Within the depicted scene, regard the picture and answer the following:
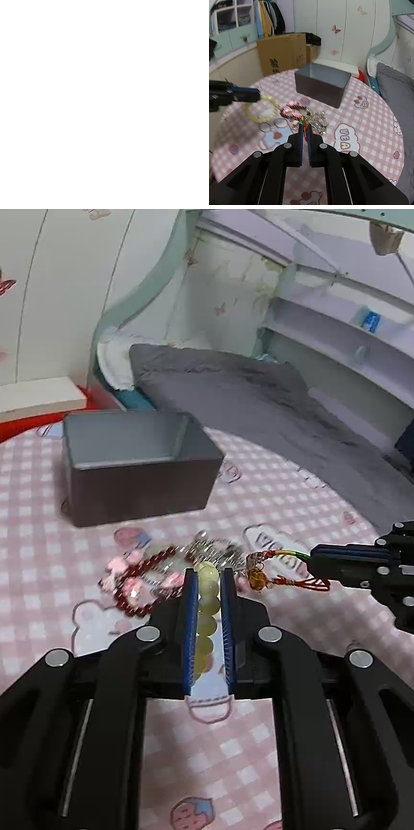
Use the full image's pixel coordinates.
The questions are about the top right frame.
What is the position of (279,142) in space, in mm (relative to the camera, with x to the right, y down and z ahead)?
(-66, 83, 184)

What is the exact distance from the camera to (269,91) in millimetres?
306

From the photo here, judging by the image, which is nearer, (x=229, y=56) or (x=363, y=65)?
(x=229, y=56)

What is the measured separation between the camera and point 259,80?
352 mm

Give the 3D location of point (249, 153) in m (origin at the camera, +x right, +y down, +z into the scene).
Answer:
(-0.129, 0.109, 0.154)

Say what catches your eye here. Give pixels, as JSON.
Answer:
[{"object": "grey bed", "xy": [407, 101]}, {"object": "red string bracelet", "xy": [304, 130]}]

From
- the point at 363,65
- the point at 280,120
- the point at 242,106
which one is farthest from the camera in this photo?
the point at 363,65

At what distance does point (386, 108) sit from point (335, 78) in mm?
212

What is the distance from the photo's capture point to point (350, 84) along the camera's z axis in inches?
13.16

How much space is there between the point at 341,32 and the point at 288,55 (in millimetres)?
844

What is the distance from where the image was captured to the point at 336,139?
192mm

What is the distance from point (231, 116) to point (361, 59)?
1516mm

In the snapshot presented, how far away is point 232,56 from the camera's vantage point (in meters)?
0.624

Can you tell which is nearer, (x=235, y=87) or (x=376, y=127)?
(x=235, y=87)

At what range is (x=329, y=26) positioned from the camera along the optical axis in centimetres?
101.3

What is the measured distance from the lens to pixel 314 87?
9.85 inches

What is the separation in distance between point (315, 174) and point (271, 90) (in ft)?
0.911

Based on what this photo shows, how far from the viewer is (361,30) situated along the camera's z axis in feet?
2.908
